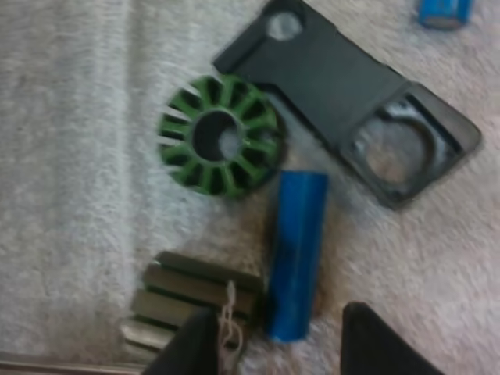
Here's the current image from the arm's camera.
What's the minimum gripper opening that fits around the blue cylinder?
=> 1.6 cm
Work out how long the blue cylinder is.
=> 6.2 cm
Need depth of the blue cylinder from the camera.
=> 16.8 cm
